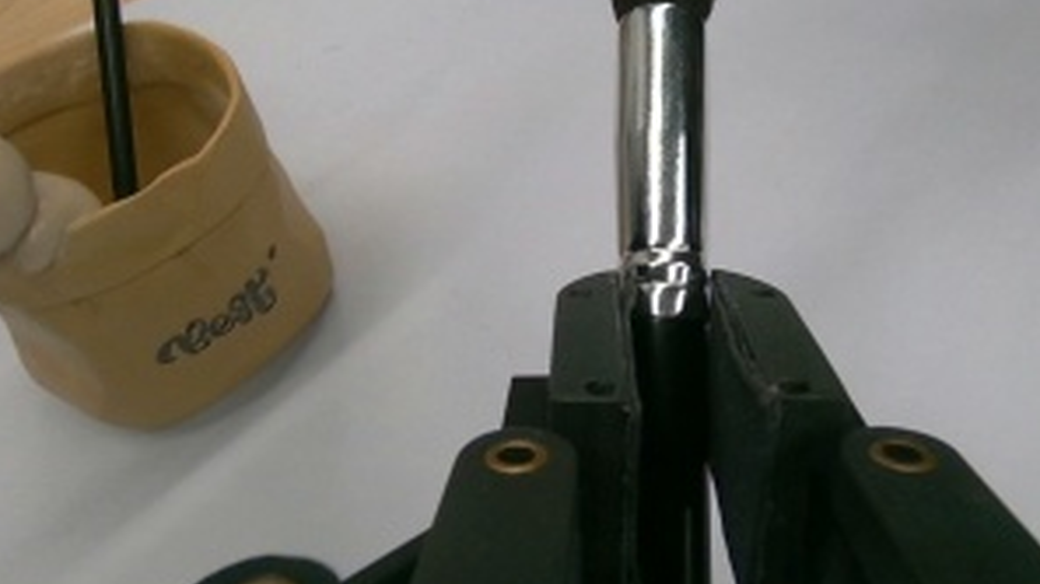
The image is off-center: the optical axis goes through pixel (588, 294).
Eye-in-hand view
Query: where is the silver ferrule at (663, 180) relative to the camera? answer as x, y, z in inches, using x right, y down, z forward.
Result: [0.3, -0.5, 3.5]
